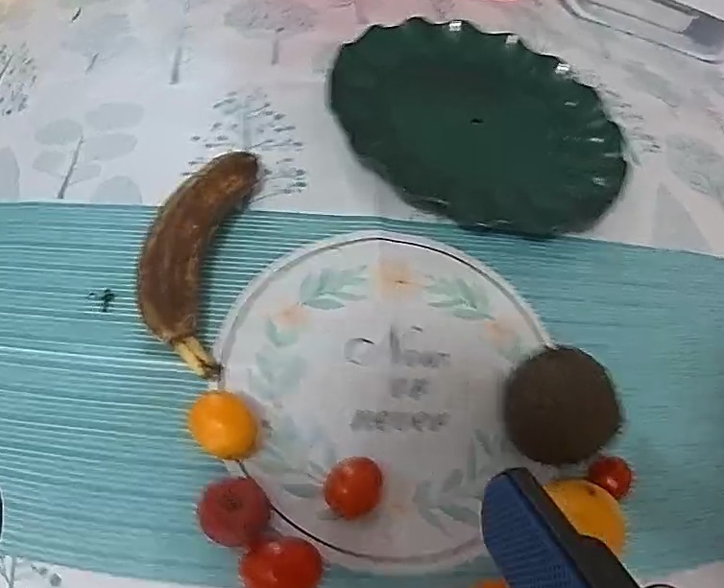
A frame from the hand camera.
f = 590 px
Prompt: Find the real distance, not the image one, between the point at [122, 30] and the point at [705, 70]. [millimeters]
Response: 649

Prompt: Nearer to camera: the point at [705, 70], or the point at [443, 208]?
Response: point at [443, 208]

Prompt: The point at [122, 30] is it farther from camera than the point at [279, 149]?
Response: Yes

Prompt: Say the depth of the point at [578, 227]. [millimeters]
Response: 405

